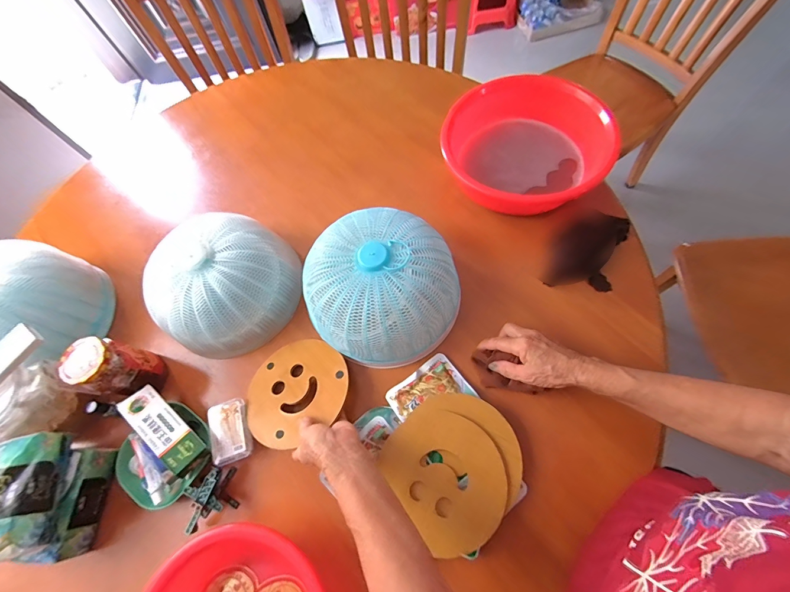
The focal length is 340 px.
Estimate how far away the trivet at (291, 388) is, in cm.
51.4
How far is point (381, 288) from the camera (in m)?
0.448
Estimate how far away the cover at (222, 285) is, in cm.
55.3
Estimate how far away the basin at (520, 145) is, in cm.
59.1
